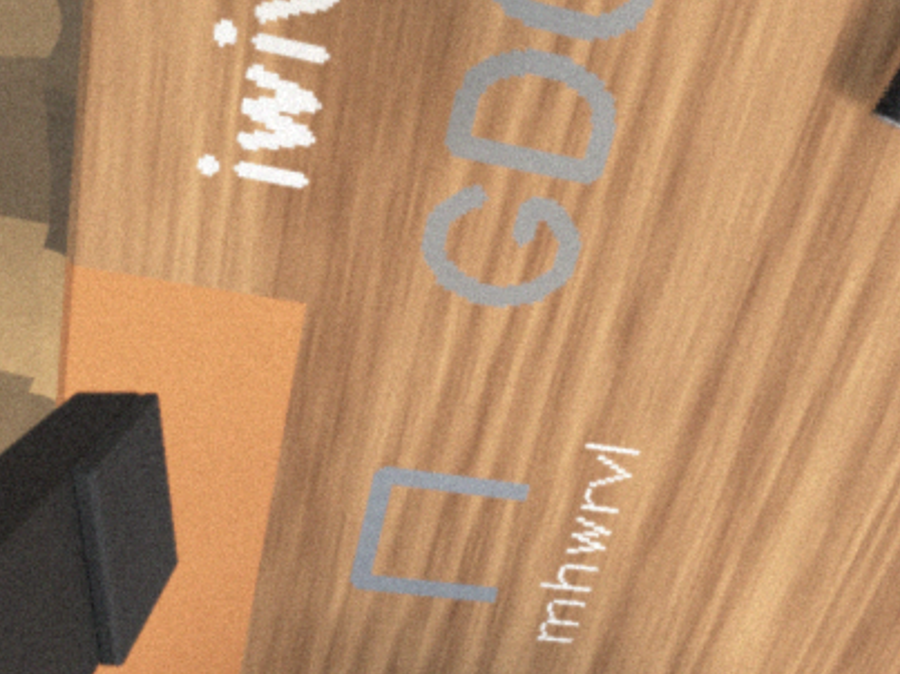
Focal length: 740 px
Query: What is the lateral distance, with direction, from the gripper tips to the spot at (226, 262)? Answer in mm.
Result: 47 millimetres left, more or less.
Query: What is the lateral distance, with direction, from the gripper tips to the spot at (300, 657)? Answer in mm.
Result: 42 millimetres left, more or less.
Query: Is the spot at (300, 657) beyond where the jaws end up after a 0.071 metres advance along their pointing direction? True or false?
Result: false
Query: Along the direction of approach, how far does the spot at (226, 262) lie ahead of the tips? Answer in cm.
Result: The spot at (226, 262): 3.6 centimetres.
